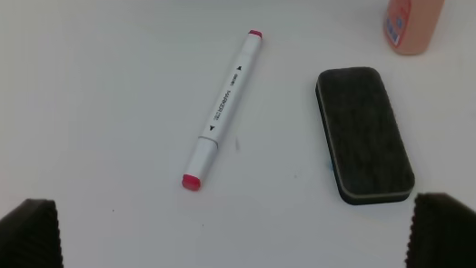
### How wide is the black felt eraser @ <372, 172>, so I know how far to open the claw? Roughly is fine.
52 mm

